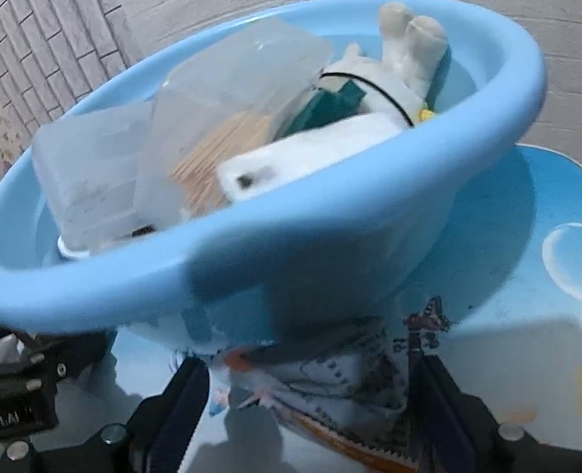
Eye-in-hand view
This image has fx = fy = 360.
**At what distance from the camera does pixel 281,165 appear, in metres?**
around 0.074 m

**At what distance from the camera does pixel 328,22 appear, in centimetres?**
around 20.8 cm

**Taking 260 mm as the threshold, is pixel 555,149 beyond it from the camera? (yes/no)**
yes

